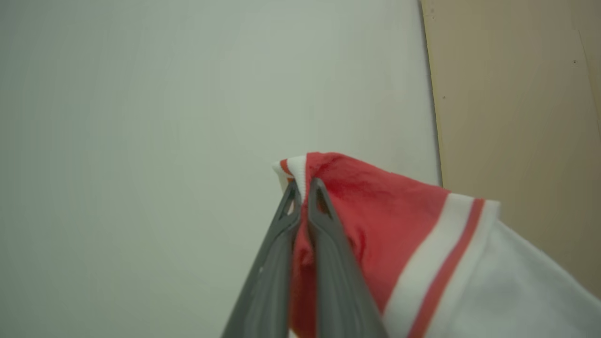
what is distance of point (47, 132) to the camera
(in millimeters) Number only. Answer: 292
